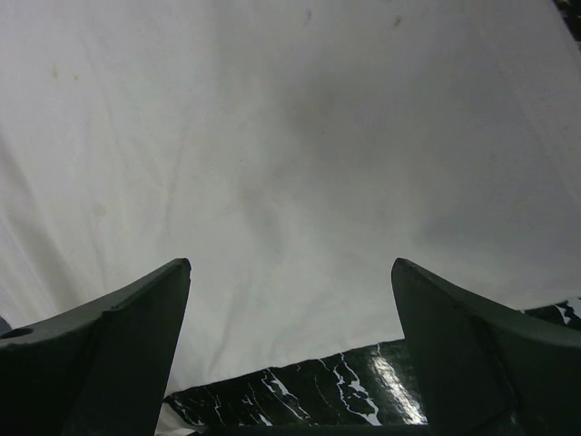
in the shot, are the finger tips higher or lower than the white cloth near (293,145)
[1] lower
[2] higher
1
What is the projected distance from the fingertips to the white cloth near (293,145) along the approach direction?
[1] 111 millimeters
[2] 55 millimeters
2
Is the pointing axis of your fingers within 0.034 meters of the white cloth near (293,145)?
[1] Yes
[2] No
1
